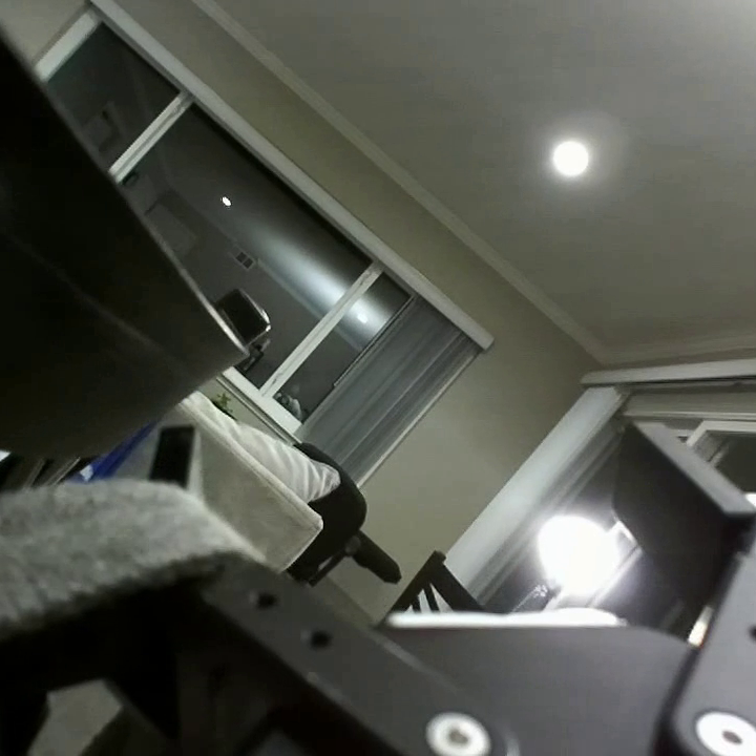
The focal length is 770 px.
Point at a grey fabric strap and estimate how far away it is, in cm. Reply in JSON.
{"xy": [30, 554], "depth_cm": 10.1}
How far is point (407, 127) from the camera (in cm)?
409.6
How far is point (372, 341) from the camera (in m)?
4.532
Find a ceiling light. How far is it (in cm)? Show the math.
Position in the image: (576, 547)
Opposite edges: (544, 567), (613, 538)
Apparent span = √((613 − 544)² + (567 − 538)²) = 75 px
True span ≈ 14.3 cm
Distance from the camera = focal length × true span / apparent span = 770 × 14.3 / 75 = 146.8 cm
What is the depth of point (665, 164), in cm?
289.6
